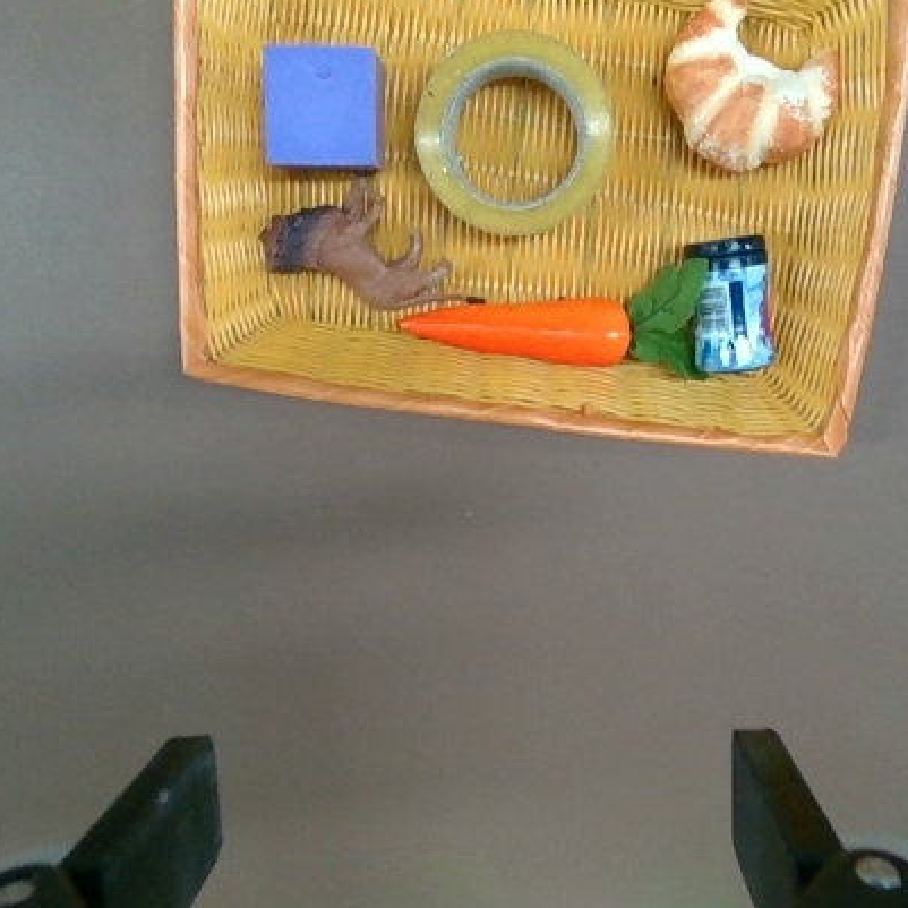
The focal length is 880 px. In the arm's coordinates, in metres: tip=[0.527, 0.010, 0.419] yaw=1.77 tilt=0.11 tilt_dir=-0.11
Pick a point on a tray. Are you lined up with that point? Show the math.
Tray: pixel (530, 406)
Spot straight below the gripper: (530, 393)
Error right in the image ≈ 0.001 m
Error up in the image ≈ -0.007 m
Image right, in the arm's axes = (cos(yaw), sin(yaw)) = (cos(1.77), sin(1.77)) = (-0.198, 0.980)
Image up, in the arm's axes = (-sin(yaw), cos(yaw)) = (-0.980, -0.198)
Move = error right * image right + error up * image up = 0.001 * (-0.198, 0.980) + (-0.007) * (-0.980, -0.198) = (0.007, 0.002) m
Goal = tip + move = (0.527, 0.010) + (0.007, 0.002) = (0.534, 0.012) m
Length of the move = sqrt(0.007^2 + 0.002^2) = 0.007 m
Lined up (within 0.02 m)? 0.007 < 0.02, so yes
